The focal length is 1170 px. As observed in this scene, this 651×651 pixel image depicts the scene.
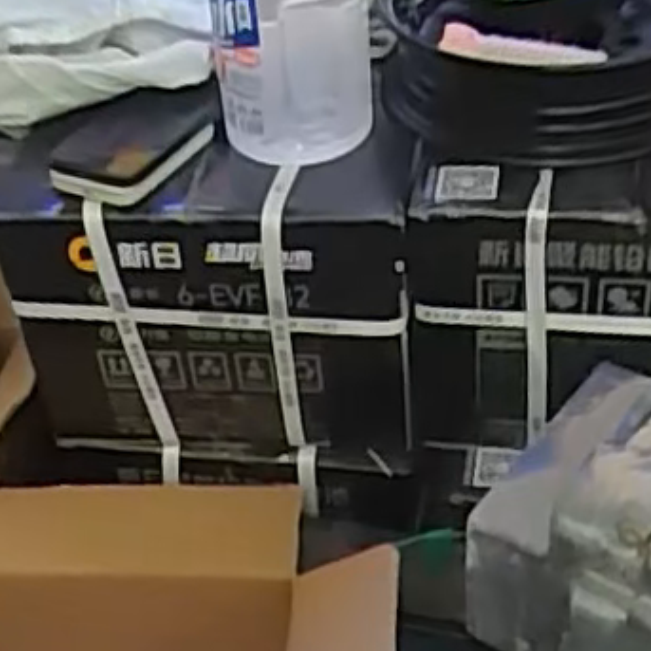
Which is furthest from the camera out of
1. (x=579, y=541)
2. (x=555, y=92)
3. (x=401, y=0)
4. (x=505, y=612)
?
(x=401, y=0)

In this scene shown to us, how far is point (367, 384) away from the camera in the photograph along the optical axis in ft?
2.728

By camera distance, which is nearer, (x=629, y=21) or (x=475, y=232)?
(x=475, y=232)

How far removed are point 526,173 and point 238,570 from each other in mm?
329

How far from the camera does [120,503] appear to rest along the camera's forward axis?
85.9cm

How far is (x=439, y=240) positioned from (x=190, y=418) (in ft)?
0.775

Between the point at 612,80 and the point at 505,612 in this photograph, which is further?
the point at 612,80

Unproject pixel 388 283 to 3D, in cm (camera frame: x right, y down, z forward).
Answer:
(4.1, -2.7, 76.6)

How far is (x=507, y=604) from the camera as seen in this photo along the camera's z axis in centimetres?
65.9

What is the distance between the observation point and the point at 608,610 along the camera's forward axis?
0.579 metres

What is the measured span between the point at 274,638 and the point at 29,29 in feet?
1.512

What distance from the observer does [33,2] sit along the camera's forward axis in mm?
823

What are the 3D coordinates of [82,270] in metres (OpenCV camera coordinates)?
(-0.161, -0.036, 0.778)

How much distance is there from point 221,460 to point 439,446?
164 millimetres

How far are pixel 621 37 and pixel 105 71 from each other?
1.148 ft

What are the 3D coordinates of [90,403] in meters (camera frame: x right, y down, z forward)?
(-0.173, 0.058, 0.856)

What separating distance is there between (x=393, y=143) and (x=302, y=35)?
0.352 feet

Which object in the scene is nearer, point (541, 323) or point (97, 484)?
point (541, 323)

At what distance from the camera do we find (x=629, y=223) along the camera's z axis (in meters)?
0.721

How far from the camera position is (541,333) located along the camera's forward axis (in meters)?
0.783

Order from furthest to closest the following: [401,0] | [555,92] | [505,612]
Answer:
1. [401,0]
2. [555,92]
3. [505,612]

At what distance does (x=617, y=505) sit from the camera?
0.577m

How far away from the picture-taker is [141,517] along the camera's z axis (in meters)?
0.850
